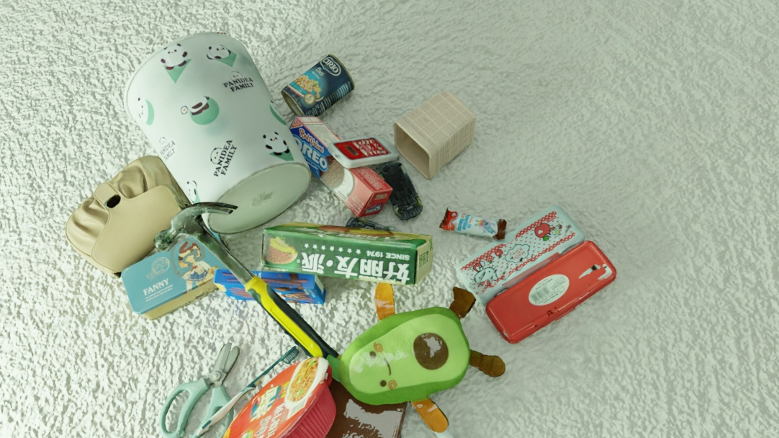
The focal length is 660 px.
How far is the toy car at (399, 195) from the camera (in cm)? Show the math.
Edge pixels: (388, 162), (412, 218)
Physical size ≈ 10.0 cm
Size in the image = √((412 − 388)² + (218 − 162)²) = 61 px
Depth = focal length × physical size / size in the image = 660 × 10.0 / 61 = 108.2 cm
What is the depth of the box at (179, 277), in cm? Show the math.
Edge pixels: (130, 307), (217, 258)
Physical size ≈ 16.0 cm
Size in the image = √((217 − 130)² + (307 − 258)²) = 100 px
Depth = focal length × physical size / size in the image = 660 × 16.0 / 100 = 105.6 cm
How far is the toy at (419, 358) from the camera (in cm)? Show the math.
Edge pixels: (376, 314), (505, 366)
Physical size ≈ 19.8 cm
Size in the image = √((505 − 376)² + (366 − 314)²) = 139 px
Depth = focal length × physical size / size in the image = 660 × 19.8 / 139 = 94.0 cm
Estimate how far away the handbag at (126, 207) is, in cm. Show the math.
Edge pixels: (84, 257), (170, 172)
Physical size ≈ 20.0 cm
Size in the image = √((170 − 84)² + (257 − 172)²) = 121 px
Depth = focal length × physical size / size in the image = 660 × 20.0 / 121 = 109.1 cm
